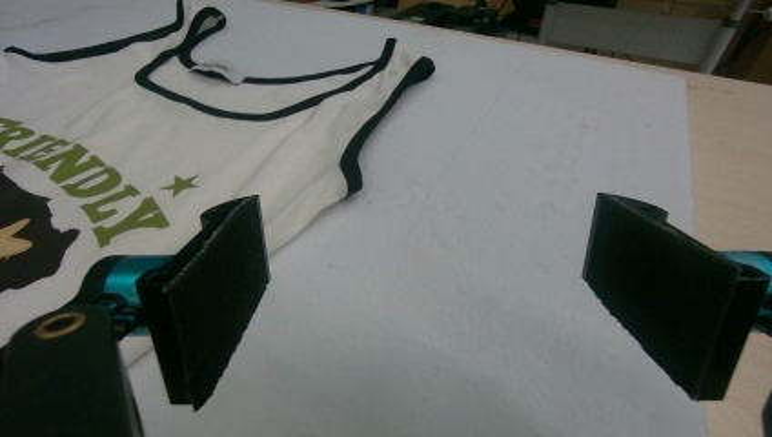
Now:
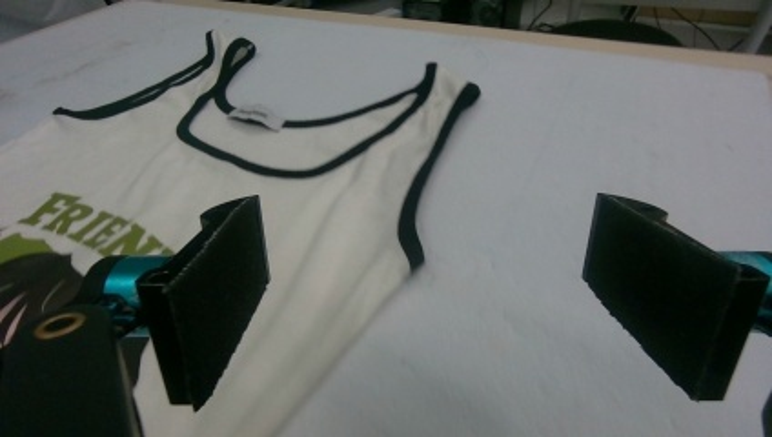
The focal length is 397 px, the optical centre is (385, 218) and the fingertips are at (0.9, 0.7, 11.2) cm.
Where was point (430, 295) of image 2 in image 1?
[365, 217]
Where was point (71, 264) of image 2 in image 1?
[2, 174]
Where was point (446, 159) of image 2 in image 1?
[395, 115]
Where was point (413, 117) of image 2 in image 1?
[368, 80]
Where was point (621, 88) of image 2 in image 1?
[562, 78]
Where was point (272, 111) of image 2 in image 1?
[233, 67]
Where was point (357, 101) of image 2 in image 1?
[318, 67]
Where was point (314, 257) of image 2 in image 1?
[256, 180]
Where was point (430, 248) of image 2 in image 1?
[369, 181]
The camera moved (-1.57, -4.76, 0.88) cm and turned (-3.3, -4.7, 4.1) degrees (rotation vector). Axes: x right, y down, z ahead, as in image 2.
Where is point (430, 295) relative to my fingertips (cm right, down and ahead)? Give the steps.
Match in image 1: (365, 217)
Lens distortion: small
Without the rotation = (365, 217) rotated by (3.3, 4.7, -4.1) degrees = (397, 194)
Disparity in y = 194 - 295 = -101 px
Pixels from centre = 194 - 218 = -24 px
Depth = (focal length * move down - pixels from centre * move ahead) / disparity = (397 * (-4.76) - (-24) * 0.88) / (-101) = (-1889.72 - (-21.12)) / (-101) = -1868.6 / (-101) = 18.5 cm
Right of the camera = (x - centre x) * depth / focal length = (430 - 385) * 18.5 / 397 = 2.1 cm
Down from the camera = (y - centre y) * depth / focal length = (295 - 218) * 18.5 / 397 = 3.6 cm
Offset = (right, down, depth) - fingertips = (2.1, 3.6, 18.5) - (0.9, 0.7, 11.2) = (1.2, 2.9, 7.3) cm
Would closing now pinch that exact spot? no
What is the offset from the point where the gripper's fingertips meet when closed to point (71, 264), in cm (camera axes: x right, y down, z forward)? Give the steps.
Match in image 1: (2, 174)
Lens distortion: small
Without the rotation = (2, 174) rotated by (3.3, 4.7, -4.1) degrees = (56, 179)
Disparity in y = 179 - 264 = -85 px
Pixels from centre = 179 - 218 = -39 px
Depth = (focal length * move down - pixels from centre * move ahead) / disparity = (397 * (-4.76) - (-39) * 0.88) / (-85) = (-1889.72 - (-34.32)) / (-85) = -1855.4 / (-85) = 21.8 cm
Right of the camera ~ -17.4 cm
Down from the camera ~ 2.6 cm
Offset = (right, down, depth) - fingertips = (-17.4, 2.6, 21.8) - (0.9, 0.7, 11.2) = (-18.3, 1.9, 10.6) cm
Would closing now pinch that exact spot? no
